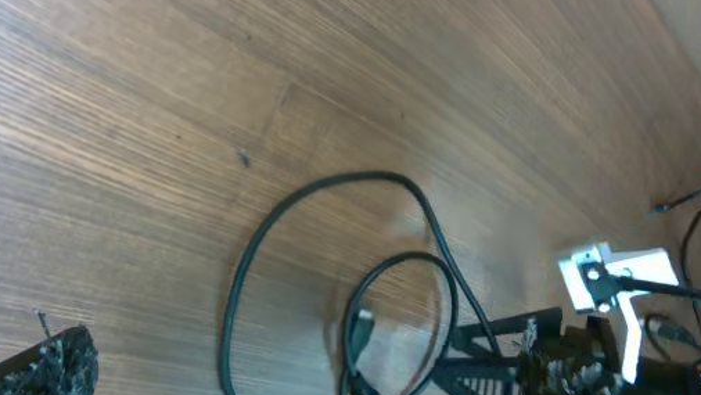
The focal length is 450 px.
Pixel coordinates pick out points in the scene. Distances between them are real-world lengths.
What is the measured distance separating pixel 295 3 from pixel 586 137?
33.5 centimetres

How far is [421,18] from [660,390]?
0.274 m

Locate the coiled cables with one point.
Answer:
(330, 185)

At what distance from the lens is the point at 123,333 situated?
24.0cm

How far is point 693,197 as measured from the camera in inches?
24.40

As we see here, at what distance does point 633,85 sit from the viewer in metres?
0.499

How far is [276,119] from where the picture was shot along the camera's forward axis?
0.900ft

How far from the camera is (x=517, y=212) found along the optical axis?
0.419 meters

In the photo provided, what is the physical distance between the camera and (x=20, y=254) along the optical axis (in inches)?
8.15

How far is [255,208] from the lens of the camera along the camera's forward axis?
0.900 feet

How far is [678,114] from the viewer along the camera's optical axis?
22.25 inches

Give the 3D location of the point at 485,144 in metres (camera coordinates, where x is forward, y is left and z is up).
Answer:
(0.382, -0.111, 0.044)

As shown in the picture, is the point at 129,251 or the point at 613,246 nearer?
the point at 129,251

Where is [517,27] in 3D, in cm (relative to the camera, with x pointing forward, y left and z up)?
(38.5, -13.9, 14.3)

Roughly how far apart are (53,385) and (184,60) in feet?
0.654

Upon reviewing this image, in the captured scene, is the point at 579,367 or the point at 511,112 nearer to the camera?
the point at 579,367

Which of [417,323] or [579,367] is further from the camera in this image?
[417,323]

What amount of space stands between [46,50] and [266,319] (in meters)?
0.195
